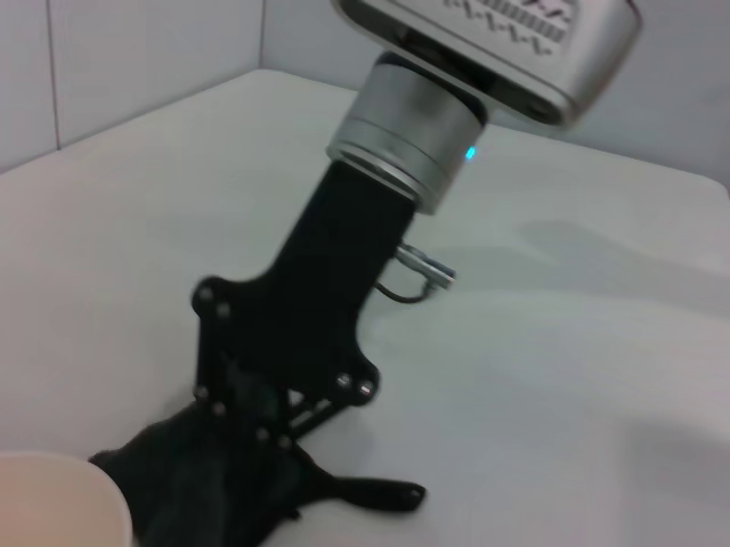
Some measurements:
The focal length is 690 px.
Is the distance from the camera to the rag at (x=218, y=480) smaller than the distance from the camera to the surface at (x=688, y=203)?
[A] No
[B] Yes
[B]
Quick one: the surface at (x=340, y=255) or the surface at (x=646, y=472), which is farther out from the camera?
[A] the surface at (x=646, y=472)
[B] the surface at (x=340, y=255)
[A]
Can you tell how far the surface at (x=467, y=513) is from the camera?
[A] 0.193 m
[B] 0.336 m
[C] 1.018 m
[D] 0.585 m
[B]
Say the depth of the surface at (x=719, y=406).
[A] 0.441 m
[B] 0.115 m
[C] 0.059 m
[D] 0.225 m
[A]
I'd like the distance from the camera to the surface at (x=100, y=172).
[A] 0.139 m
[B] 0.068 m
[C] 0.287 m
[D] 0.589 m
[D]
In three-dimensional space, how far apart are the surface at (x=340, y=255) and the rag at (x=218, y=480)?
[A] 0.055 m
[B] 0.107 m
[B]
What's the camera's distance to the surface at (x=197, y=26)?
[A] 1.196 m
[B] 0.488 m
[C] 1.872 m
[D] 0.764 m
[D]
